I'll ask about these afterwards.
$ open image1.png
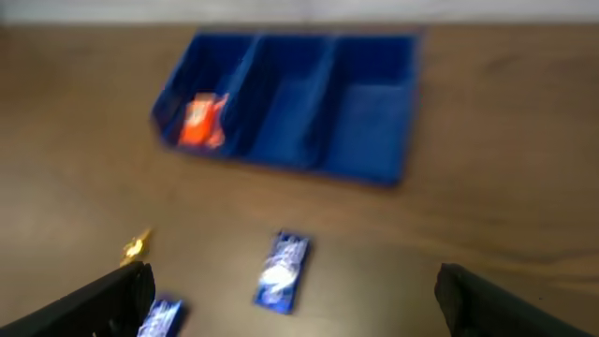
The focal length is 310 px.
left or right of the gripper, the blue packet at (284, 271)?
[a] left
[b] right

[a]

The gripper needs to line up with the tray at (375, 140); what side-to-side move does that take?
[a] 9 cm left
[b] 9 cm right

[b]

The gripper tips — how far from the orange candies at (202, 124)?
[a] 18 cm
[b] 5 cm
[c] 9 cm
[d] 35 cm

[d]

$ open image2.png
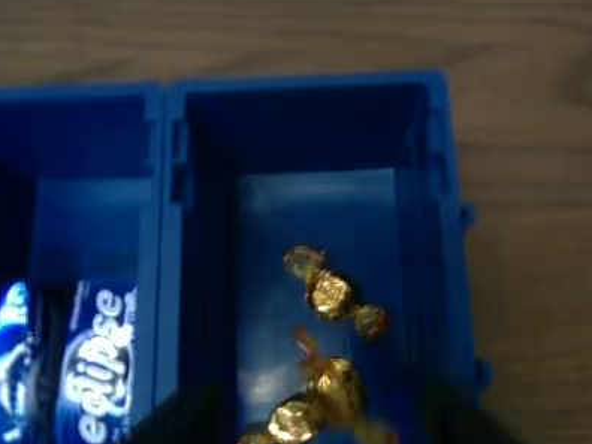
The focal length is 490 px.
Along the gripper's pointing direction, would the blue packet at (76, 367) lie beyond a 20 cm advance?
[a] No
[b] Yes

[a]

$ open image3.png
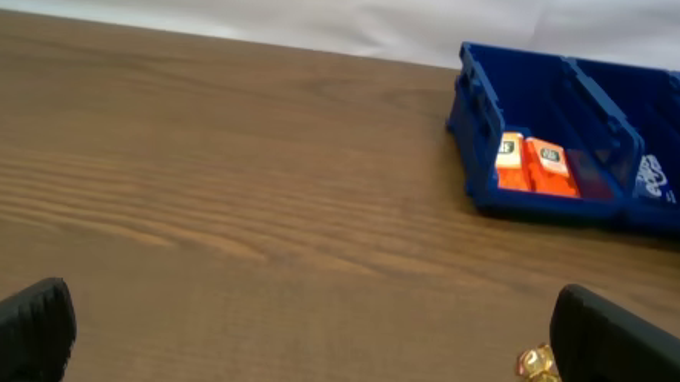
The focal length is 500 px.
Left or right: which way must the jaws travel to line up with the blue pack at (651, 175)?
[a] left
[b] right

[b]

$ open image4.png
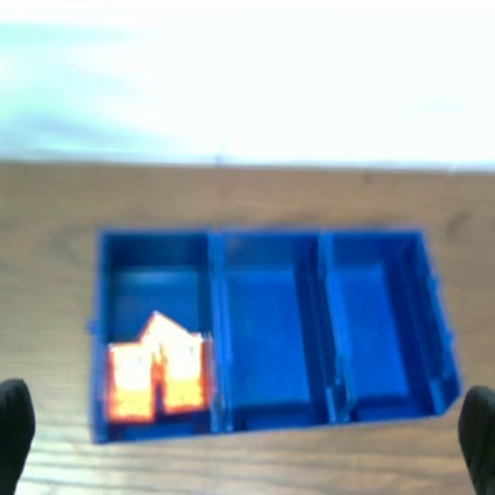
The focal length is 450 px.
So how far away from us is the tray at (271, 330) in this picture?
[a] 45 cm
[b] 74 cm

[a]

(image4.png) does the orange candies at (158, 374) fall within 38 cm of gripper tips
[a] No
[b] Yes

[b]

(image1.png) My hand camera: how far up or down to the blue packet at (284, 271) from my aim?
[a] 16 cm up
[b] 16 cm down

[b]

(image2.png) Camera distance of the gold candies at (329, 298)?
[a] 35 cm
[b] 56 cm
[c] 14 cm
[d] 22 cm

[d]

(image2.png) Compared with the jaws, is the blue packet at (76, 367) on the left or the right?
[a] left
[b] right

[a]

